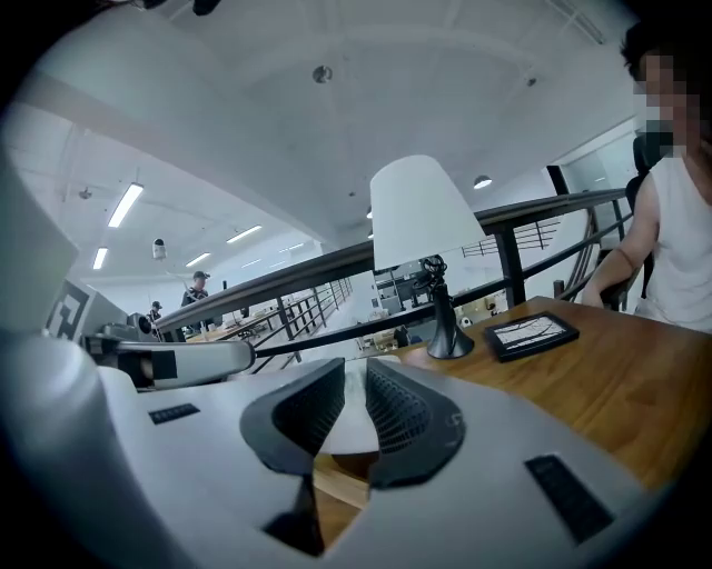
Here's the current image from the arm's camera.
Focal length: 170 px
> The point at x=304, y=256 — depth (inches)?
187.9 in from the camera.
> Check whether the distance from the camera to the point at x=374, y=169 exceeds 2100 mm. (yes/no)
Yes
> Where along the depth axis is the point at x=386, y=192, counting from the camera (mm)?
It's about 244 mm away.
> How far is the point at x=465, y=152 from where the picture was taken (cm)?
That's 313.1 cm.
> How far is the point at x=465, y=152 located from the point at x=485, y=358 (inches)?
Around 198.0 in, point to point.
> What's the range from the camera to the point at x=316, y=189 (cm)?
It's about 372.8 cm away.
